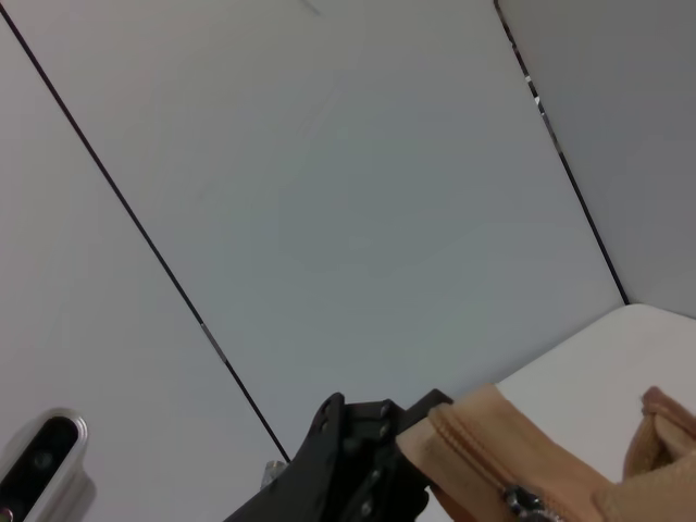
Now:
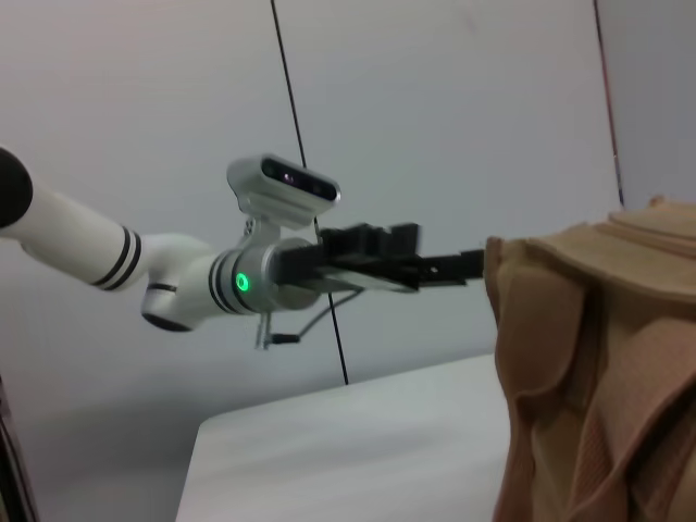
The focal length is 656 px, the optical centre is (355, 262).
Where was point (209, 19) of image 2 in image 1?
out of view
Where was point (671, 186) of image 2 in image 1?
[624, 142]
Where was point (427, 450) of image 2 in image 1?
out of view
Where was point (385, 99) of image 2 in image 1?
[233, 140]
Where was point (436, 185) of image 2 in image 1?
[335, 223]
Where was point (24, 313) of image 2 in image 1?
out of view
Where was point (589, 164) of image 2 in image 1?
[513, 133]
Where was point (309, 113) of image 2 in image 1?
[141, 191]
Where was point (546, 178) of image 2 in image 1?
[466, 169]
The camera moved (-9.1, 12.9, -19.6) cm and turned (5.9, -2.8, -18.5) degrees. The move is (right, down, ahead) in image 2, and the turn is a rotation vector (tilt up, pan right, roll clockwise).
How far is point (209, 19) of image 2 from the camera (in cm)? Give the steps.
Same point in image 1: out of view, so can't triangulate
Depth by eye ≈ 80.4 cm
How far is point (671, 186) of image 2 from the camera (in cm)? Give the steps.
Same point in image 1: (624, 142)
Lens distortion: small
Corrected for the turn = (624, 142) rotated by (-5.9, 2.8, 18.5) degrees = (674, 305)
Parallax in y = 305 - 186 = 119 px
Pixels from centre = 305 - 262 = 43 px
Depth = (focal length * move down - pixels from centre * move ahead) / parallax = (656 * 12.9 - 43 * (-19.6)) / 119 = (8462.4 - (-842.8)) / 119 = 9305.2 / 119 = 78.2 cm
